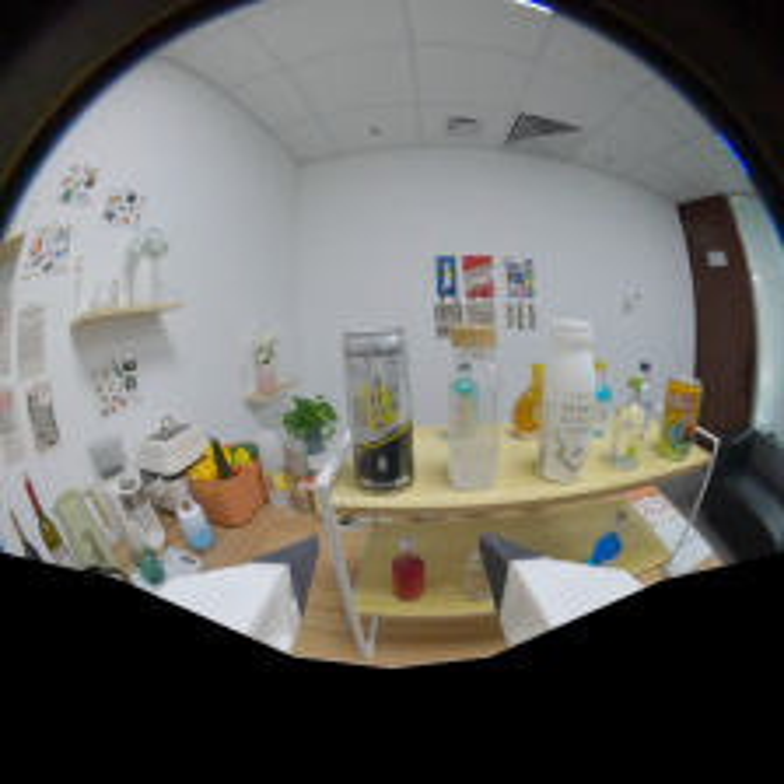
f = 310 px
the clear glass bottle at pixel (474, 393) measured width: 0.038 m.
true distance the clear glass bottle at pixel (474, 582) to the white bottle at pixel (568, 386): 0.234 m.
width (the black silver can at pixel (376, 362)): 0.049 m.
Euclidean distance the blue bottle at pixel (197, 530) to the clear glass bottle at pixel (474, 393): 0.681 m.
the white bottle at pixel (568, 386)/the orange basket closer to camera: The white bottle.
